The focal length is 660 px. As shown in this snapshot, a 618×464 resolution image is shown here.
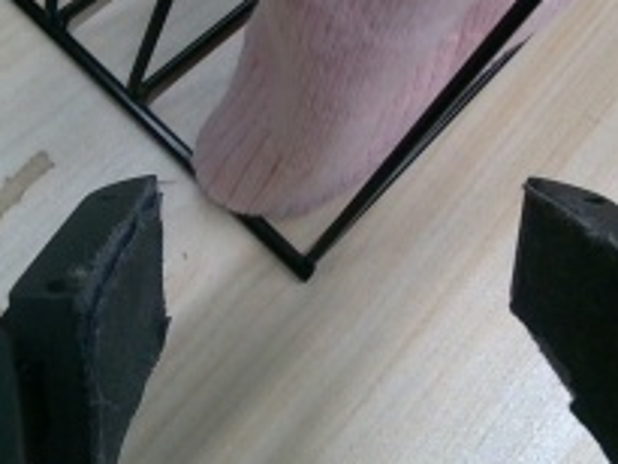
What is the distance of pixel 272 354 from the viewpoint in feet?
0.54

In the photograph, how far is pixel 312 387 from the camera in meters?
0.16

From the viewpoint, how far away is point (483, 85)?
191 mm

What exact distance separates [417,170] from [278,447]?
0.08 meters

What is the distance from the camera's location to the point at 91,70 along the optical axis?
17.2 cm

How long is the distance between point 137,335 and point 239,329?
7.5 centimetres

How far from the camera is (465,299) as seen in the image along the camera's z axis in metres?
0.17

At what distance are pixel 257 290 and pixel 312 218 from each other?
2.4cm

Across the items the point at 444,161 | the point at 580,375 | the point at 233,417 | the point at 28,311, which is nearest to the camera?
the point at 28,311

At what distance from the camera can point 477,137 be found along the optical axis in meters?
0.19

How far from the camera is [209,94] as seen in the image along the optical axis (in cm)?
17.9

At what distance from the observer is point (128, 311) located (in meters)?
0.09

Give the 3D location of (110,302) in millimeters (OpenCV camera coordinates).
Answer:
(-24, 8, 77)

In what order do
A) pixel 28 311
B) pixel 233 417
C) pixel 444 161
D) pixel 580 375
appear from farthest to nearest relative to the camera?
1. pixel 444 161
2. pixel 233 417
3. pixel 580 375
4. pixel 28 311

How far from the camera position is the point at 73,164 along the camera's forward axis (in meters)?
0.17

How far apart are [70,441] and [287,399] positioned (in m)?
0.09

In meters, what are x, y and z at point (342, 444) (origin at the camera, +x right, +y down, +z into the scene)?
(0.008, 0.051, 0.161)

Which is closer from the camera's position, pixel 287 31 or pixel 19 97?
pixel 287 31

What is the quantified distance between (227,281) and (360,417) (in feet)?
0.15

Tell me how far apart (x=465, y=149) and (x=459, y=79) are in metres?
0.07

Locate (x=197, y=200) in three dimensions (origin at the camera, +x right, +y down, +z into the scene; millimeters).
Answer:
(-29, -8, 170)

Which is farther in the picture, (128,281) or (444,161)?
(444,161)

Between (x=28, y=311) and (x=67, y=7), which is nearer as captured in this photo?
(x=28, y=311)
